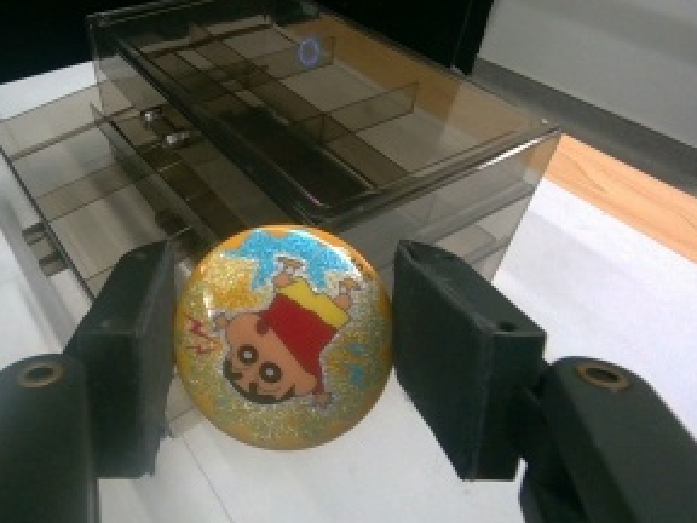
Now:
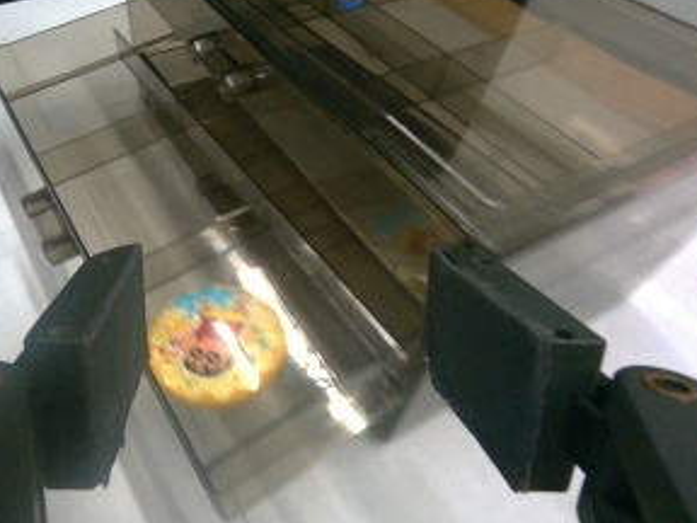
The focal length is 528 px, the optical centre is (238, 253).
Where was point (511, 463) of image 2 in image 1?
on the gripper
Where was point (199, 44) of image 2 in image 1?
[149, 114]
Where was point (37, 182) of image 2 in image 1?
[33, 221]
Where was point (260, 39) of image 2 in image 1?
[188, 110]
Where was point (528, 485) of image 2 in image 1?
on the gripper
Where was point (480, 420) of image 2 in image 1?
on the gripper
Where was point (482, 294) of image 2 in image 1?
on the gripper
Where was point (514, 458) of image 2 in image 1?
on the gripper
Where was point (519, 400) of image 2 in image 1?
on the gripper
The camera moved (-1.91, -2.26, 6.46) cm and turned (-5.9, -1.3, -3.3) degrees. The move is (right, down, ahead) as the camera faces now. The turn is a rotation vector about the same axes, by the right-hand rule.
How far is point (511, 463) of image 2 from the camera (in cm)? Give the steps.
Same point in image 1: it moves with the camera, so can't triangulate
Depth by eye ≈ 7.7 cm
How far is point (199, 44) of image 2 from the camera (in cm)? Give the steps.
Same point in image 1: (149, 114)
Lens distortion: small
Without the rotation = (149, 114) rotated by (5.9, 1.3, 3.3) degrees = (168, 50)
Shift in x = 168 - 199 = -31 px
Pixels from centre = 168 - 238 = -70 px
Depth = (focal length × move right - pixels from centre × move ahead) / shift = (528 × (-1.91) - (-70) × 6.46) / (-31) = (-1008.48 - (-452.2)) / (-31) = -556.28 / (-31) = 17.9 cm
